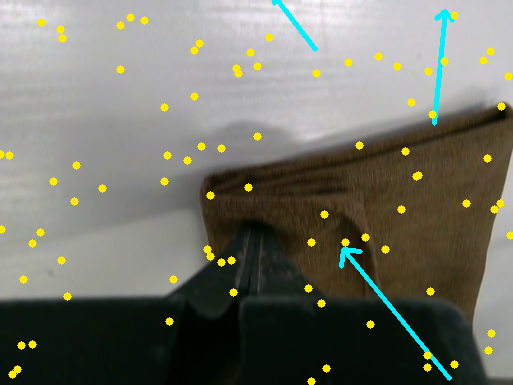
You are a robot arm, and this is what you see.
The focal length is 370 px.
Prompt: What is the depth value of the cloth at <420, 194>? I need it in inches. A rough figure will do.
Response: 7

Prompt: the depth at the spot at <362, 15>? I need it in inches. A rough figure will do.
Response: 6

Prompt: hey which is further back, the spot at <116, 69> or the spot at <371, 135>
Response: spot at <371, 135>

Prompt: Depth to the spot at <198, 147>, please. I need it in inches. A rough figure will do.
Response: 6

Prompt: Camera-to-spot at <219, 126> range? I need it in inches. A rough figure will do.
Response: 6

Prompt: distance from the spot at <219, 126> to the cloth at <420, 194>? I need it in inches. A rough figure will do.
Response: 4

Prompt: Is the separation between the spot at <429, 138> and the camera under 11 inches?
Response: Yes

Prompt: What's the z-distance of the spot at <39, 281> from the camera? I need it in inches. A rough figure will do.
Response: 6

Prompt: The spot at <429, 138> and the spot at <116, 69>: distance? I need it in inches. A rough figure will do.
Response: 6

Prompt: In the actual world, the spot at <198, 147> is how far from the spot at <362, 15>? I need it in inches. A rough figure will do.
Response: 3

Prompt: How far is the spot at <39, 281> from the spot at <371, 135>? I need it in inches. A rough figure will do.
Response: 6

